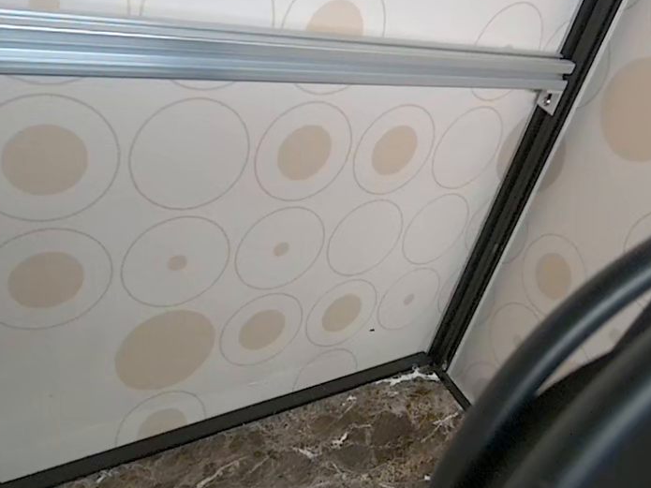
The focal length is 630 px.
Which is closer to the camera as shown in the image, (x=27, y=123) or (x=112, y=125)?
(x=27, y=123)

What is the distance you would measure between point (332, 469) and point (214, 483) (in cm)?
13.5

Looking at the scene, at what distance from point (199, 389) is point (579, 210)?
49.9cm

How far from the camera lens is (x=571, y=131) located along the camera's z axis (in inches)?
29.60

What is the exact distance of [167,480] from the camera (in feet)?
2.226

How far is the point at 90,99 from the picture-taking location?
0.501 m

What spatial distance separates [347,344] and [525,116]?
359 mm

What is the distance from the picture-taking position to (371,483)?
72.5 cm

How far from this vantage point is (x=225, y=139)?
576mm

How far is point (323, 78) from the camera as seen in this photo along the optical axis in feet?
1.782

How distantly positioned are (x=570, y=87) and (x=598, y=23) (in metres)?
0.071

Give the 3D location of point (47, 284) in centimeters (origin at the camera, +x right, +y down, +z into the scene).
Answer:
(-23.1, 3.5, 57.5)

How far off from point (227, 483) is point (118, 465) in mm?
113

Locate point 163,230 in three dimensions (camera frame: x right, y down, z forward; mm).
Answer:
(-142, -9, 601)

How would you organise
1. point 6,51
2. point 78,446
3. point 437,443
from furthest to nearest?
1. point 437,443
2. point 78,446
3. point 6,51

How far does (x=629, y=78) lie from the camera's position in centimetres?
68.1

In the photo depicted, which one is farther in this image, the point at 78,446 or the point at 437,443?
the point at 437,443

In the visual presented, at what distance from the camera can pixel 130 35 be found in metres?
0.454

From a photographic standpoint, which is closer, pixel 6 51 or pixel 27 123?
pixel 6 51

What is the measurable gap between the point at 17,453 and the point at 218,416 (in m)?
0.205

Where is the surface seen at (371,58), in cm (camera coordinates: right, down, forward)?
(4.3, -14.7, 55.5)

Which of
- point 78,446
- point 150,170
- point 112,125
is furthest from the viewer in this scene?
point 78,446

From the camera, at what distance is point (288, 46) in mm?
513
